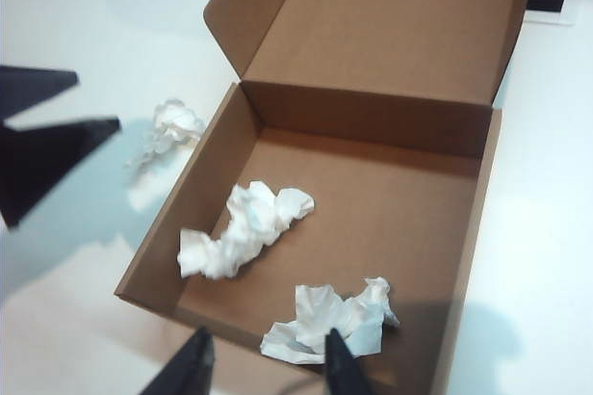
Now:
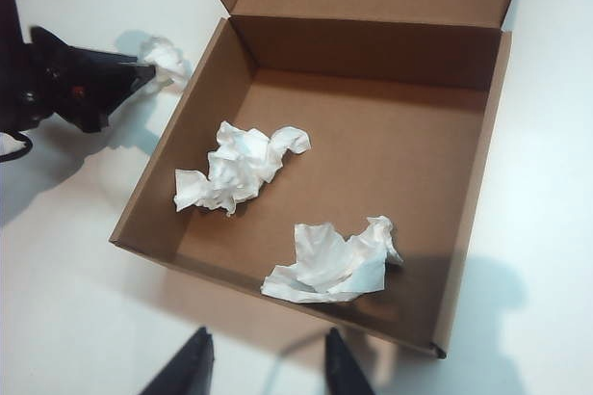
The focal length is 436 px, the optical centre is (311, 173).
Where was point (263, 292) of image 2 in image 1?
[262, 352]
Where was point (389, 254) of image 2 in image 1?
[386, 316]
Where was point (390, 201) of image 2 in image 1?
[387, 262]
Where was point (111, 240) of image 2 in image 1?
[116, 293]
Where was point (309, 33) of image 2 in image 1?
[314, 99]
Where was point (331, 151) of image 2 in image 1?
[332, 210]
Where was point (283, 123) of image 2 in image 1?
[287, 182]
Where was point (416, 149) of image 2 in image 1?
[413, 212]
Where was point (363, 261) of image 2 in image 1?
[360, 323]
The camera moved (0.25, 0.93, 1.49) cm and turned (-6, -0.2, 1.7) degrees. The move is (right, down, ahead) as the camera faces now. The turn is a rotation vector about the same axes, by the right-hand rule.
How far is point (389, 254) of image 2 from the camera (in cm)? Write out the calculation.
Same point in image 1: (386, 316)
Lens distortion: small
With the camera's turn undone = (386, 316) rotated by (6, 0.2, -1.7) degrees = (389, 265)
Parallax in y = 265 - 254 = 11 px
Pixels from centre = 265 - 173 = 92 px
Depth = (focal length × move down - pixels from centre × move ahead) / parallax = (436 × 0.93 - 92 × 1.49) / 11 = (405.48 - 137.08) / 11 = 268.4 / 11 = 24.4 cm
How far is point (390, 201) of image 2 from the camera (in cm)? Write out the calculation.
Same point in image 1: (387, 262)
Lens distortion: small
With the camera's turn undone = (387, 262) rotated by (6, 0.2, -1.7) degrees = (389, 213)
Parallax in y = 213 - 201 = 12 px
Pixels from centre = 213 - 173 = 40 px
Depth = (focal length × move down - pixels from centre × move ahead) / parallax = (436 × 0.93 - 40 × 1.49) / 12 = (405.48 - 59.6) / 12 = 345.88 / 12 = 28.8 cm
